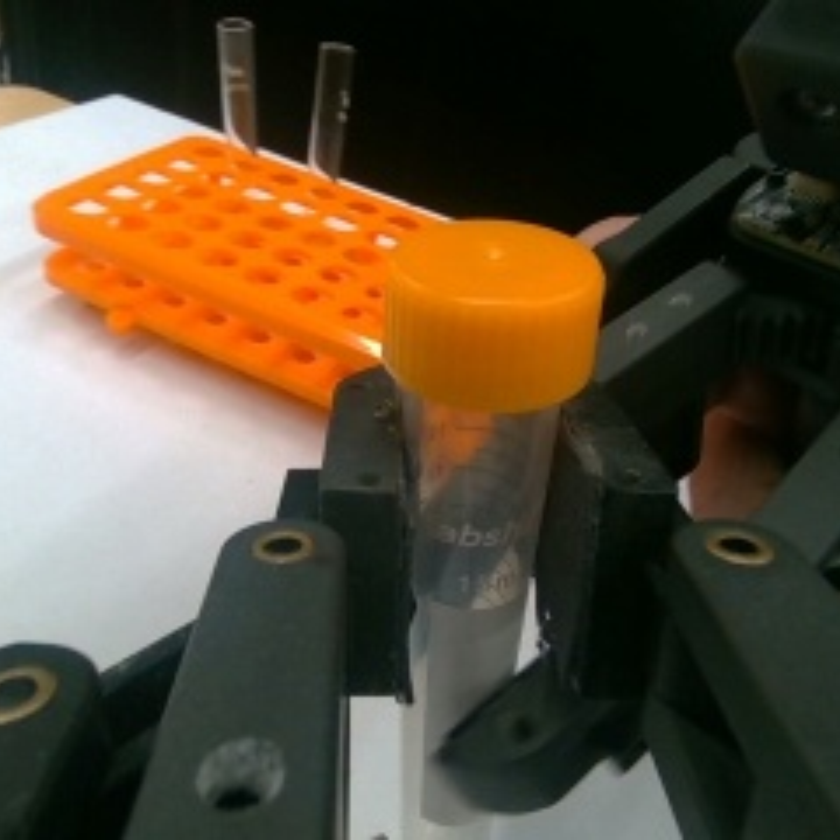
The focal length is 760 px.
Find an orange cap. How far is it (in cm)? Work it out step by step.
Location: (495, 316)
Endpoints: (386, 308), (596, 324)
Size in the image = sqrt((596 - 386)**2 + (324 - 308)**2) = 211 px
Real size ~ 2.2 cm
Depth = focal length * real size / size in the image = 760 * 2.2 / 211 = 7.9 cm
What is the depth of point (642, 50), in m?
0.89
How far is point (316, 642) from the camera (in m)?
0.06
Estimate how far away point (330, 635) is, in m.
0.06
